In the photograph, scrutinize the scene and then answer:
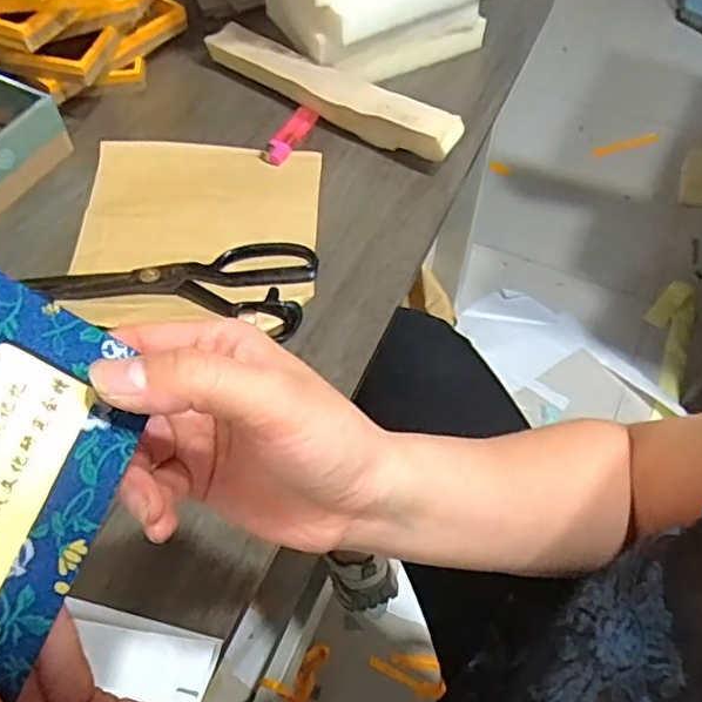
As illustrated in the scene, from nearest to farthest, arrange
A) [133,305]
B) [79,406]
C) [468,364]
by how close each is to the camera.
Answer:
[79,406] → [133,305] → [468,364]

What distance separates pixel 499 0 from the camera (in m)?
0.720

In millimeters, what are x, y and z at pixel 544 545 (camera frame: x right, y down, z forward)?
(97, 99, 334)

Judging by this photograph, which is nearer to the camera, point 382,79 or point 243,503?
point 243,503

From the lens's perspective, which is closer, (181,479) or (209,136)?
(181,479)

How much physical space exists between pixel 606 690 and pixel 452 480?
0.339 ft

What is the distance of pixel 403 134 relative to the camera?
612mm

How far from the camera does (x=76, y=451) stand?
208 millimetres

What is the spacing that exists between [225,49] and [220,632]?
0.560m

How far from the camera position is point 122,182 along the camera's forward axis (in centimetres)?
61.3

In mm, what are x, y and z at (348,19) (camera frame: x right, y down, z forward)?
(-3, -299, 631)

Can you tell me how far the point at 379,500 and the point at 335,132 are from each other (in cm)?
49.3

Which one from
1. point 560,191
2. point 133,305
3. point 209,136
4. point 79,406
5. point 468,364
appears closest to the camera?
point 79,406

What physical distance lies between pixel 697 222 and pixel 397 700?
1265 mm

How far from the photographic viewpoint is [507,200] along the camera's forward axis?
5.360 feet

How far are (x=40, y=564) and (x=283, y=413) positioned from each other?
0.087 metres

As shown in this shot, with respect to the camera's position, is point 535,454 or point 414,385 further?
point 414,385

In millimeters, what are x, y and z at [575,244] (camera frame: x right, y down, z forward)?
(511, -237, 1555)

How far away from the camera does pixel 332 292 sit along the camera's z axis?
0.550 meters

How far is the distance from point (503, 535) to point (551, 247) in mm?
1331

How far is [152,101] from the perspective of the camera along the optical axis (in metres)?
0.697

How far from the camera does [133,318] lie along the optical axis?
1.716 feet

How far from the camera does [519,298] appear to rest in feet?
4.819
